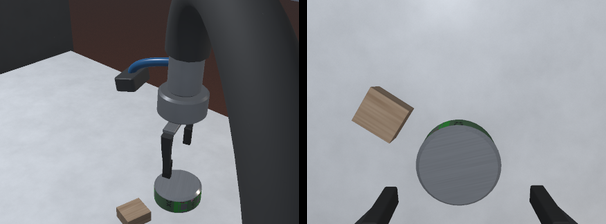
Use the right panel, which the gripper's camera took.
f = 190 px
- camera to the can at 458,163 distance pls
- It's roughly 18.5 cm from the lens.
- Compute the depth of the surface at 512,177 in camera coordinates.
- Somewhere near 22.4 cm.
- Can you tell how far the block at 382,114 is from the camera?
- 19.3 cm, roughly.
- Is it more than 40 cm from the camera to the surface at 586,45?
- Nope
